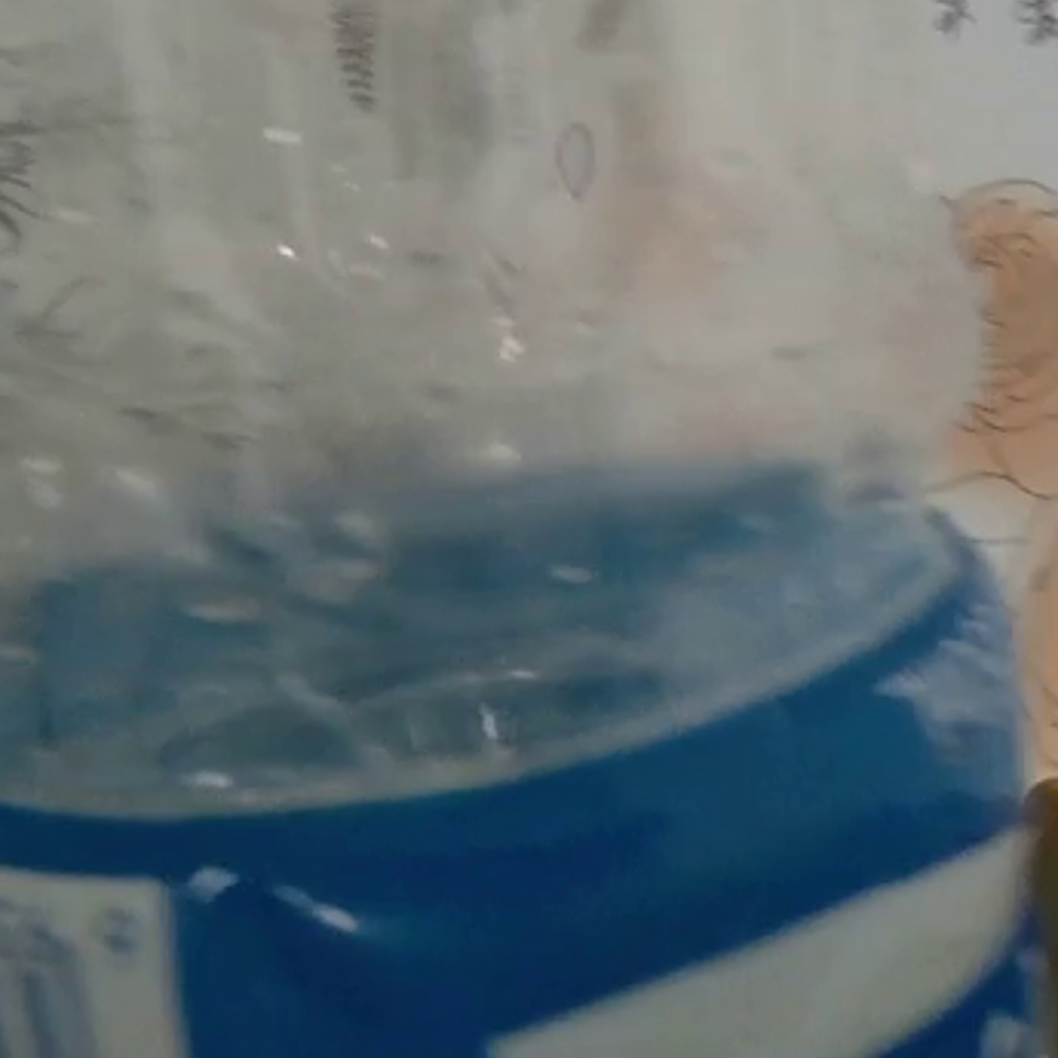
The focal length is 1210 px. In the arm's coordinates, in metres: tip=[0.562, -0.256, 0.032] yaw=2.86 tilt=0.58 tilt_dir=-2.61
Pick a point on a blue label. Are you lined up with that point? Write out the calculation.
Blue label: at (430, 581)
Spot straight below the gripper: (532, 845)
Error right in the picture ~ -0.007 m
Error up in the picture ~ 0.020 m
Picture right, in the arm's axes = (cos(yaw), sin(yaw)) = (cos(2.86), sin(2.86)) = (-0.961, 0.278)
Picture up, in the arm's axes = (-sin(yaw), cos(yaw)) = (-0.278, -0.961)
Move = error right * picture right + error up * picture up = -0.007 * (-0.961, 0.278) + 0.020 * (-0.278, -0.961) = (0.001, -0.021) m
Goal = tip + move = (0.562, -0.256) + (0.001, -0.021) = (0.563, -0.277) m
Length of the move = sqrt(0.001**2 + (-0.021)**2) = 0.021 m
Lined up (within 0.02 m)? 0.021 >= 0.02, so no
